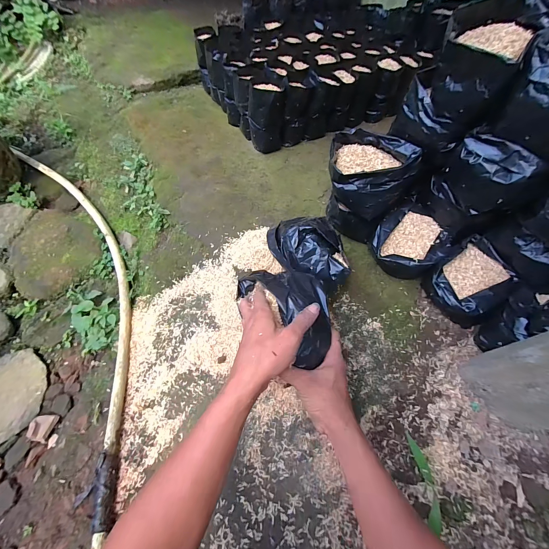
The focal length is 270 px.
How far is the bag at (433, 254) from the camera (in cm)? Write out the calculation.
Opposite edges: (381, 268), (432, 217)
Physical span ≈ 15.4 cm
Span in the image = √((432 - 381)² + (268 - 217)²) = 72 px
Depth = focal length × physical span / span in the image = 270 × 15.4 / 72 = 57.8 cm
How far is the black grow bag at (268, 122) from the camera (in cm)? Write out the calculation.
Opposite edges: (268, 83), (264, 154)
Physical span ≈ 20.8 cm
Span in the image = √((268 - 264)² + (154 - 83)²) = 71 px
Depth = focal length × physical span / span in the image = 270 × 20.8 / 71 = 79.1 cm
